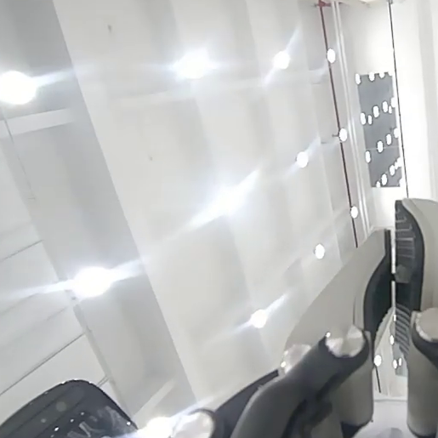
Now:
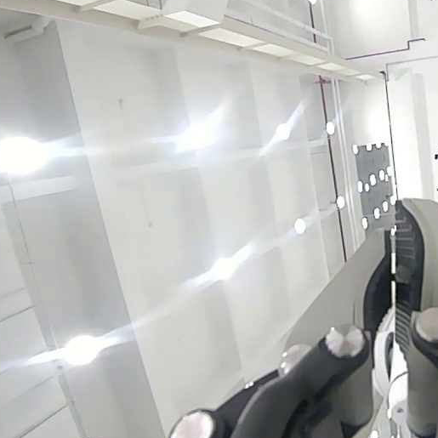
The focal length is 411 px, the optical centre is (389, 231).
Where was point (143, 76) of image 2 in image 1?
[131, 1]
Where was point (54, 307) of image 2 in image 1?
[60, 244]
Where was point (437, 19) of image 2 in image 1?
out of view
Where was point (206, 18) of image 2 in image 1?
out of view
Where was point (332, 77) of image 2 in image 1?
out of view
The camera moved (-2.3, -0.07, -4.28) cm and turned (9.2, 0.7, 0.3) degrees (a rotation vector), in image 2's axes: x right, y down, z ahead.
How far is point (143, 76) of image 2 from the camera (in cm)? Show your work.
Same point in image 1: (131, 1)
Lens distortion: too large to triangulate
Depth by eye ≈ 419.9 cm
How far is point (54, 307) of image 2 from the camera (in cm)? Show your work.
Same point in image 1: (60, 244)
Lens distortion: too large to triangulate
Depth by eye ≈ 331.5 cm
